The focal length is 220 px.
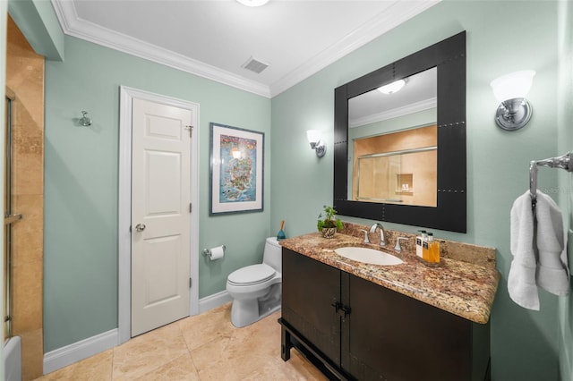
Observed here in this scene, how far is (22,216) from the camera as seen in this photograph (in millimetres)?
1511

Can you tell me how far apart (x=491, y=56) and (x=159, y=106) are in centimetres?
244

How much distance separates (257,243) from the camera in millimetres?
2758

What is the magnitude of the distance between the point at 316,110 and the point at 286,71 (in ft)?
1.96

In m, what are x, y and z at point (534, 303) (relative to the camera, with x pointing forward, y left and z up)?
(0.71, -0.78, -0.36)

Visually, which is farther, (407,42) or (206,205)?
(206,205)

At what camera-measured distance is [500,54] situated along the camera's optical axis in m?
1.20

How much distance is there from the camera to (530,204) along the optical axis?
74cm

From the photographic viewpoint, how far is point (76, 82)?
1.71m

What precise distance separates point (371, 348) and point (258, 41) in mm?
2325

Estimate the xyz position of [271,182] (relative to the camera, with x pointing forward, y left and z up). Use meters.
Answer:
(2.84, 0.19, 0.11)

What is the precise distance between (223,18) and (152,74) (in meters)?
0.87

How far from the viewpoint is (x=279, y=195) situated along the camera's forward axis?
8.86 feet

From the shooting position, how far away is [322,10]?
1.59 m

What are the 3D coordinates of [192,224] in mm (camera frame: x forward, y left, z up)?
(2242, 937, -345)

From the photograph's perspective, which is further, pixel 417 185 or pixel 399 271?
pixel 417 185

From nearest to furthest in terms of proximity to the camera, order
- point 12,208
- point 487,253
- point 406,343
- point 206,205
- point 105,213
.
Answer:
point 406,343 < point 487,253 < point 12,208 < point 105,213 < point 206,205

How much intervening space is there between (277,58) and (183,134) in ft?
3.86

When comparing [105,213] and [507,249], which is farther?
[105,213]

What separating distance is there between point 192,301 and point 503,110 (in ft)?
9.19

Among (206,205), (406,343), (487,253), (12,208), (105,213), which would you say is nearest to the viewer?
(406,343)

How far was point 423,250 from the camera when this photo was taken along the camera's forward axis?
1284mm

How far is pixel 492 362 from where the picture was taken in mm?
1207
